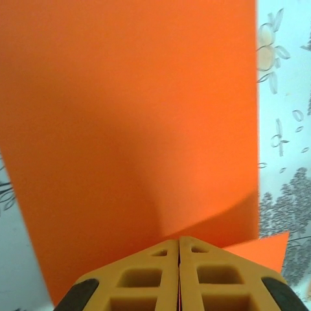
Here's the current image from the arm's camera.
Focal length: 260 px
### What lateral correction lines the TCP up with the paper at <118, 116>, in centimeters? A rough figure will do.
Roughly 2 cm to the left.

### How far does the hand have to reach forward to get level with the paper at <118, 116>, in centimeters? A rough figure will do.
About 1 cm.

